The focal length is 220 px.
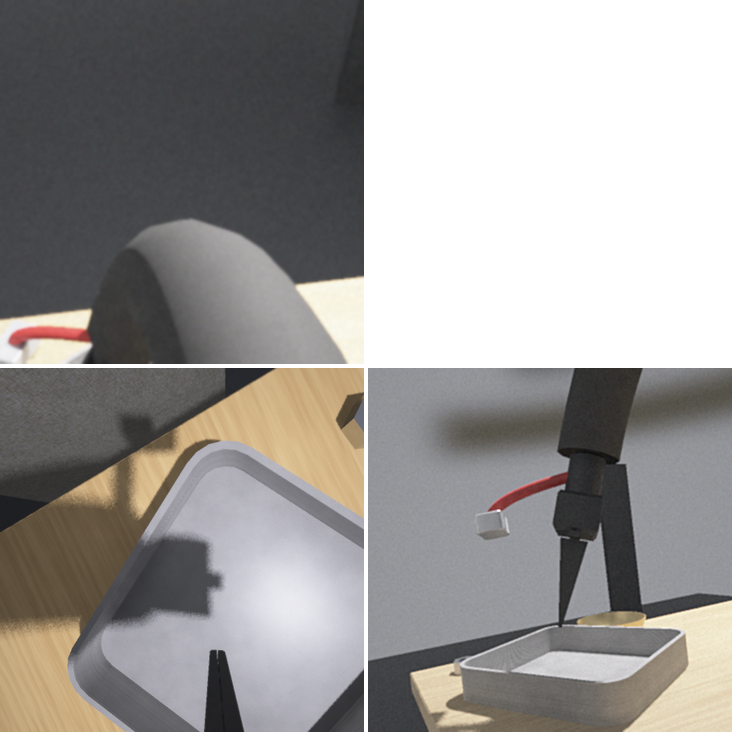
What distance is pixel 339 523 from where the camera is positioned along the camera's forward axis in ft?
0.46

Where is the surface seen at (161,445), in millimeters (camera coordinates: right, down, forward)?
(-17, -89, 187)

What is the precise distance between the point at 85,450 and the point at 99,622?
0.69 m

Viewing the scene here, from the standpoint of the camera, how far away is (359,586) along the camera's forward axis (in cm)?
16.1

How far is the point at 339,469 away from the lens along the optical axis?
0.16 meters

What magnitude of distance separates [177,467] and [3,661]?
0.871 ft

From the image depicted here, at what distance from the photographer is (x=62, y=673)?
0.23 m

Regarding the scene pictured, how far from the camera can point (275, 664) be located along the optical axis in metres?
0.18

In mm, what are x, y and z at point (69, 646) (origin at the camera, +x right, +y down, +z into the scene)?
(-110, 95, 222)

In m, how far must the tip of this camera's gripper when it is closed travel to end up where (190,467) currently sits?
0.12

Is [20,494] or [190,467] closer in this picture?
[190,467]

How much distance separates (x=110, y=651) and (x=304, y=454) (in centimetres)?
24.0

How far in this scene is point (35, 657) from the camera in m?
0.23

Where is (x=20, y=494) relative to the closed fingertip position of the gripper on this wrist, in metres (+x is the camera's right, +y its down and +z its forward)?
(-0.573, -0.247, 0.675)

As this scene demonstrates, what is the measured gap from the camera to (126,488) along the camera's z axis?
197 millimetres

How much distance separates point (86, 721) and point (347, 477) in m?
0.33

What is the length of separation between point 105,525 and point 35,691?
0.621 ft

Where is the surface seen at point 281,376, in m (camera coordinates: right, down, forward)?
(0.077, -0.135, 0.163)

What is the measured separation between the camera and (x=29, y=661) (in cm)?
23.3

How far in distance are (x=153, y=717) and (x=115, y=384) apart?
0.65 meters

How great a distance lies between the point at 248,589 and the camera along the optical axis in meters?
0.18
